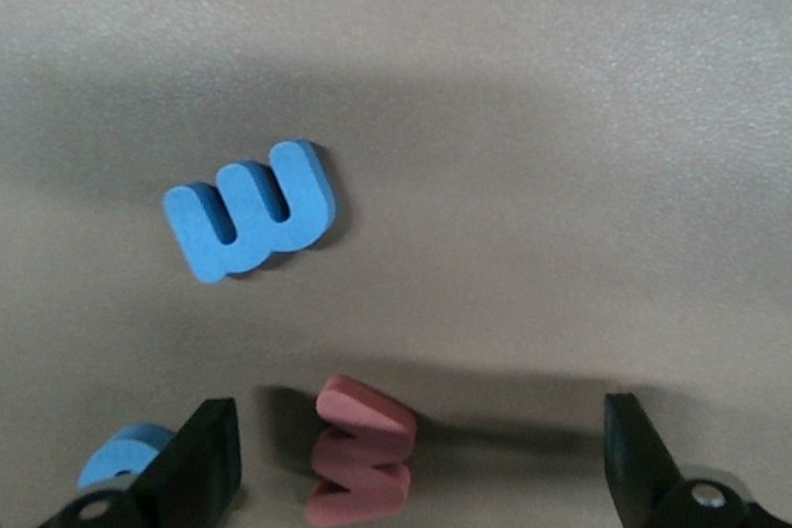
Straight-line check: does the red letter at <361, 451> lie more than 0.9 cm from the fingertips?
(A) Yes
(B) No
=> (A) Yes
Would a rightward motion of the gripper carry it toward the blue letter at <254, 211>?
(A) Yes
(B) No
=> (B) No
Is the red letter at <361, 451> down or up from the blue letter at <254, 211> as it appears in the image?
(A) up
(B) down
=> (B) down
